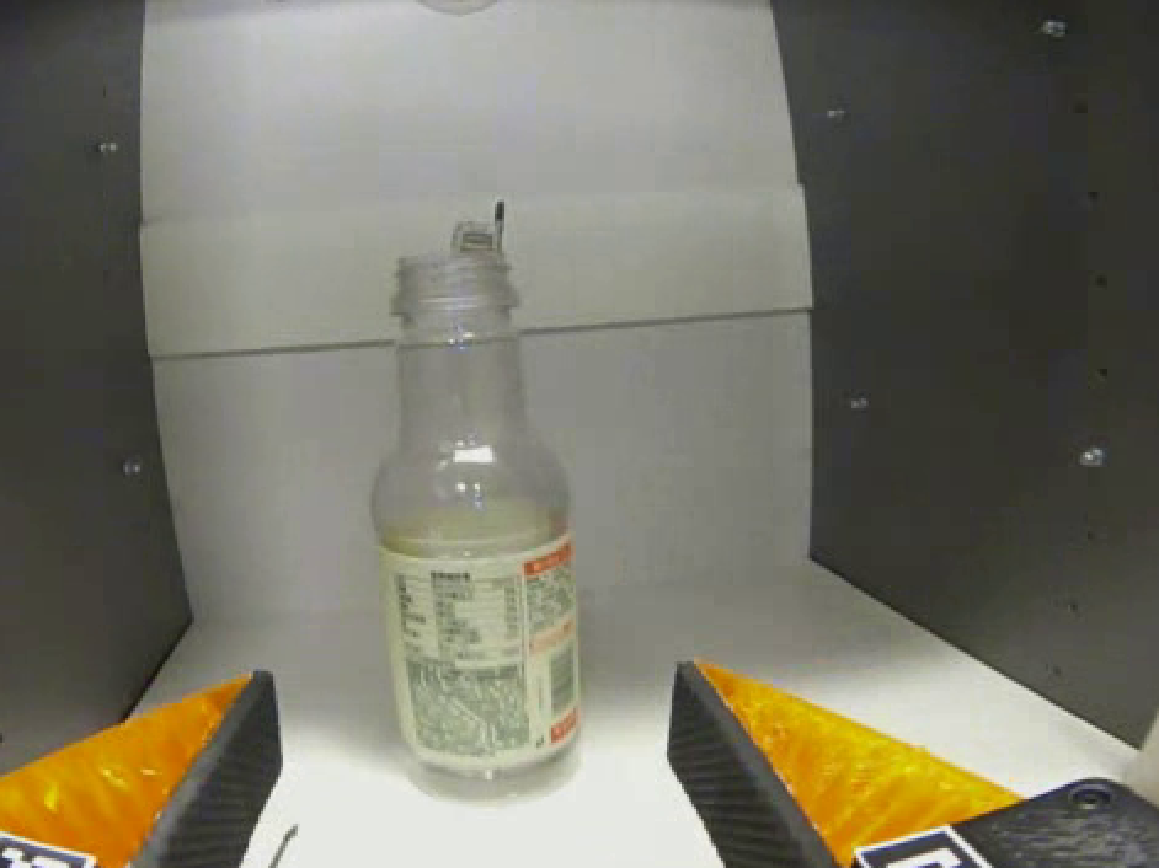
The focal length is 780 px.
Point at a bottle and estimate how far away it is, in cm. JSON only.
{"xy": [468, 505], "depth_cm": 9.6}
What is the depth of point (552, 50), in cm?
17.2
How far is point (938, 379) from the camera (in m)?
0.137
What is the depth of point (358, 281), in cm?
16.9
